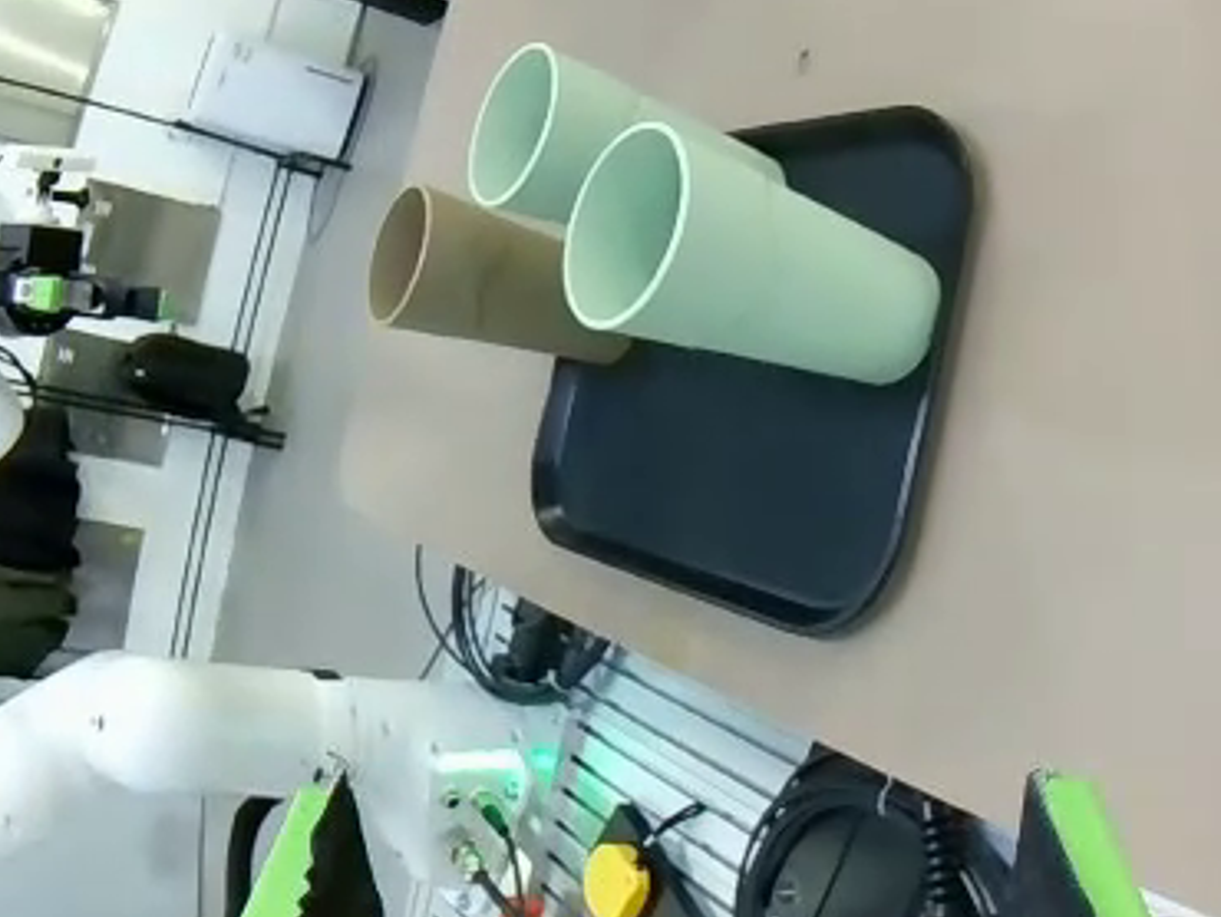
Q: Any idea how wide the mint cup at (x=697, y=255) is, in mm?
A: 72 mm.
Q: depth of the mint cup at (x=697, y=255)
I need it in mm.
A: 446 mm.
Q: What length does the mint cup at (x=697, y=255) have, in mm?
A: 171 mm.
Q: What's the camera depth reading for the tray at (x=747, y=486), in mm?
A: 631 mm.
